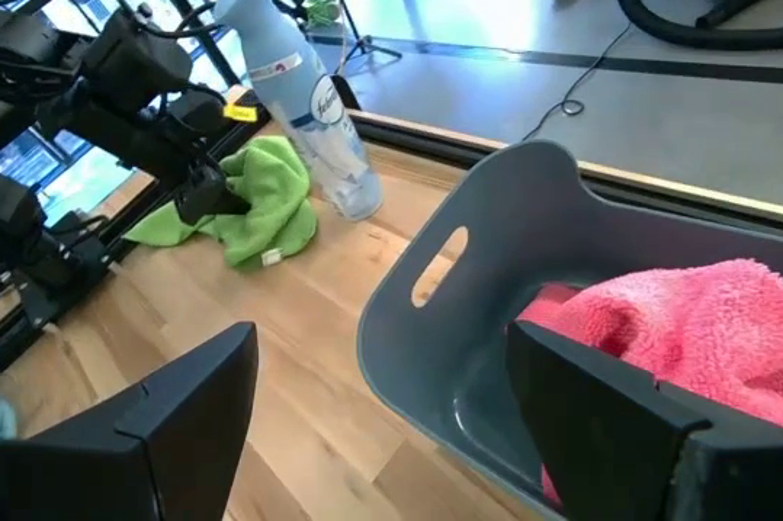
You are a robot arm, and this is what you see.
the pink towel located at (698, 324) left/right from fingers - 131 millimetres right
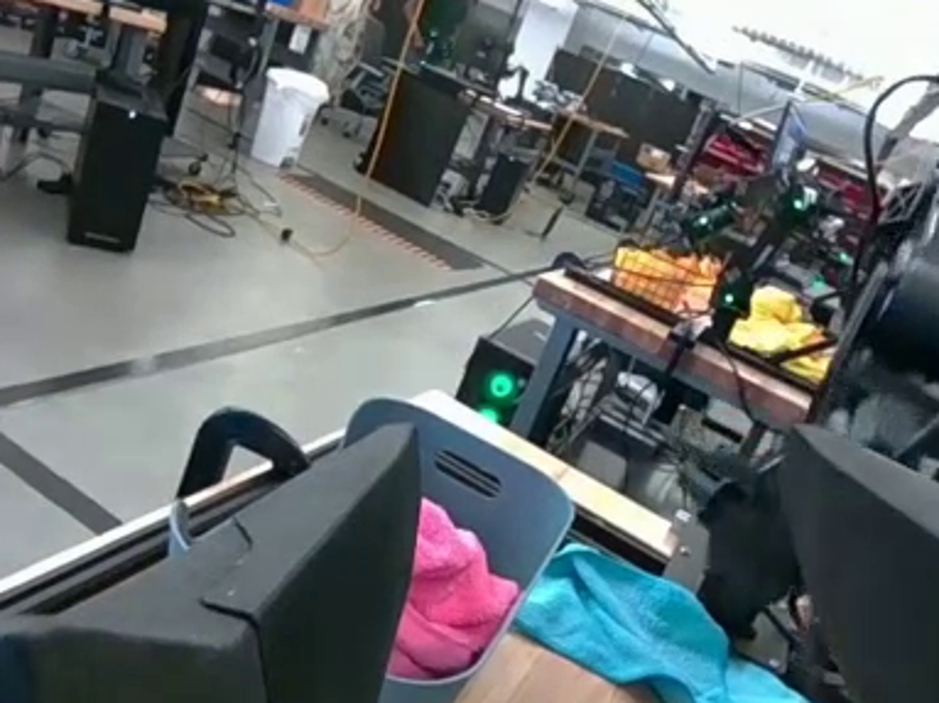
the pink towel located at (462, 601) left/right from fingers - 62 millimetres left
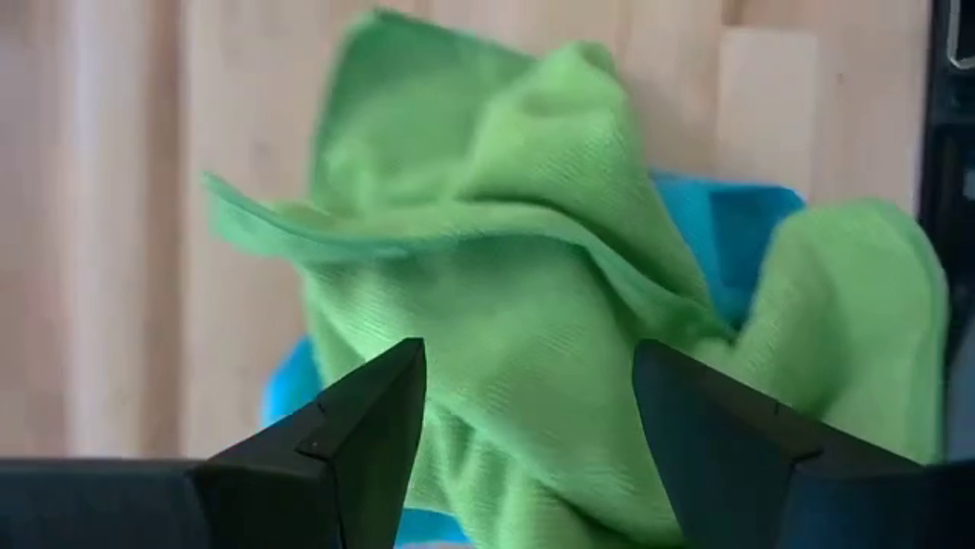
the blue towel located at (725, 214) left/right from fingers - 79 millimetres right
